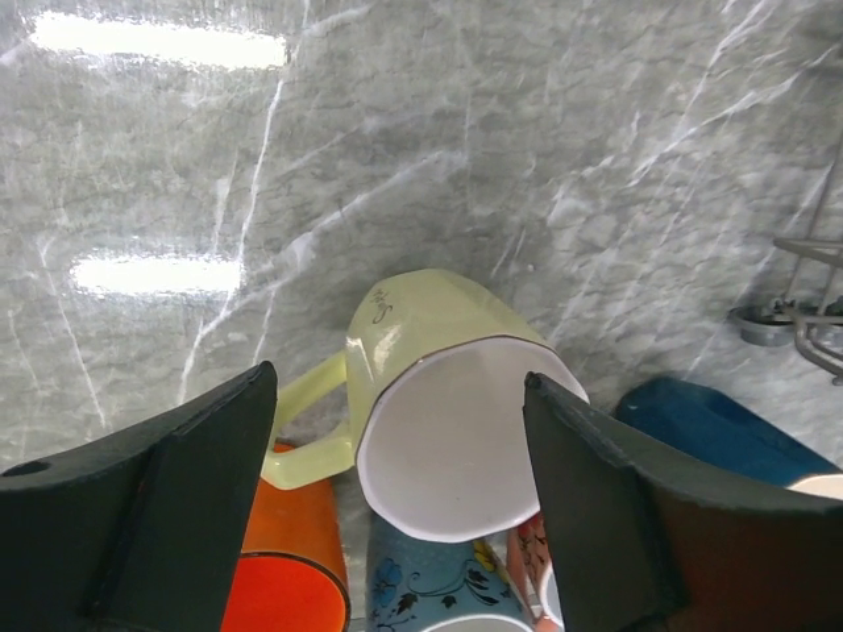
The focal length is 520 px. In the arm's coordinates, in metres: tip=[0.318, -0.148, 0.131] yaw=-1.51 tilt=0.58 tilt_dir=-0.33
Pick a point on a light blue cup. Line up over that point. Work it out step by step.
Light blue cup: pixel (426, 586)
Where the gripper would land: (388, 354)
Offset right in the picture ≈ 0.020 m
Offset up in the picture ≈ -0.127 m
Picture right, in the arm's axes = (cos(yaw), sin(yaw)) = (cos(-1.51), sin(-1.51)) = (0.061, -0.998)
Picture up, in the arm's axes = (-sin(yaw), cos(yaw)) = (0.998, 0.061)
Move = offset right * picture right + offset up * picture up = 0.020 * (0.061, -0.998) + (-0.127) * (0.998, 0.061) = (-0.126, -0.028) m
Goal = tip + move = (0.318, -0.148) + (-0.126, -0.028) = (0.192, -0.176) m
Distance to move = sqrt((-0.126)^2 + (-0.028)^2) = 0.129 m
Lined up before moving (within 0.02 m)? 0.129 >= 0.02, so no
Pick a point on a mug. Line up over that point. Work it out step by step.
Mug: pixel (437, 356)
Where the gripper would land: (388, 354)
Offset right in the picture ≈ 0.013 m
Offset up in the picture ≈ 0.003 m
Picture right, in the arm's axes = (cos(yaw), sin(yaw)) = (cos(-1.51), sin(-1.51)) = (0.061, -0.998)
Picture up, in the arm's axes = (-sin(yaw), cos(yaw)) = (0.998, 0.061)
Move = offset right * picture right + offset up * picture up = 0.013 * (0.061, -0.998) + 0.003 * (0.998, 0.061) = (0.004, -0.013) m
Goal = tip + move = (0.318, -0.148) + (0.004, -0.013) = (0.322, -0.161) m
Distance to move = sqrt(0.004^2 + (-0.013)^2) = 0.014 m
Lined up before moving (within 0.02 m)? 0.014 < 0.02, so yes
